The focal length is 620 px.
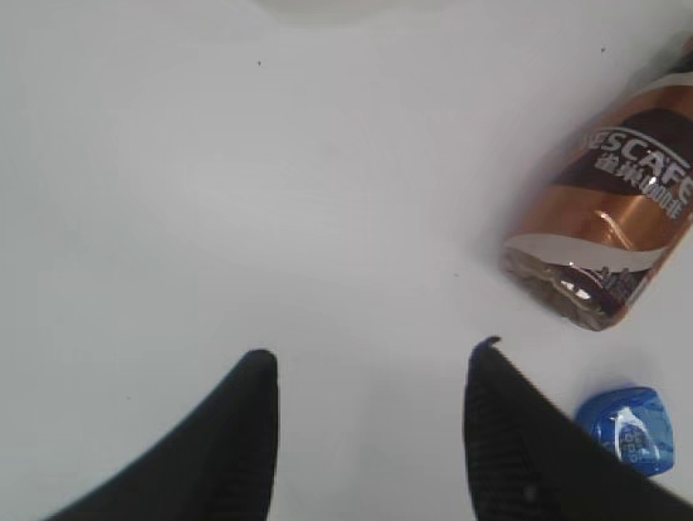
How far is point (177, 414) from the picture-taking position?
28.5 cm

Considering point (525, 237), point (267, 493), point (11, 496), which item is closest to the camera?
point (267, 493)

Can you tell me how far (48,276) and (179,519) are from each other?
0.245 metres

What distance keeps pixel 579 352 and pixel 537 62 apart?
5.56 inches

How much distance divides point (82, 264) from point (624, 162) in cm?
23.7

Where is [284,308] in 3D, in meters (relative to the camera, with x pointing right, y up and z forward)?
(-0.028, -0.022, 0.288)

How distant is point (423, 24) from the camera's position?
0.968 ft

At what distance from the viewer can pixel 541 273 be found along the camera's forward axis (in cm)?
24.9

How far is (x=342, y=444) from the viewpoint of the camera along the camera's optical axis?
0.288 m

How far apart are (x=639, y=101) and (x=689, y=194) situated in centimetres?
4.6

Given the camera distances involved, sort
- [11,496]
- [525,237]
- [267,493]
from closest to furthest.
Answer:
[267,493], [525,237], [11,496]

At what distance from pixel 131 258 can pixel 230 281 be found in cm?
4.6

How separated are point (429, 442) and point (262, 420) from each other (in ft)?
0.657

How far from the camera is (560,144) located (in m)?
0.296

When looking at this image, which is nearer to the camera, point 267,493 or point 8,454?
point 267,493

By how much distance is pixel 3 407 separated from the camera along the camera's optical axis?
0.282m

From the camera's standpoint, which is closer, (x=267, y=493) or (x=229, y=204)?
(x=267, y=493)

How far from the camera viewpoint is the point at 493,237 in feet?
0.962

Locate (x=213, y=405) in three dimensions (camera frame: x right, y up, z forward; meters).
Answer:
(-0.020, -0.022, 0.096)

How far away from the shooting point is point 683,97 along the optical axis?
250mm

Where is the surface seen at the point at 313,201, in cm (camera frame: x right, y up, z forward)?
(-1.5, 2.8, 29.0)

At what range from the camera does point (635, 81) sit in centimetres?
29.9

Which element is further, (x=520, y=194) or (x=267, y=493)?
(x=520, y=194)
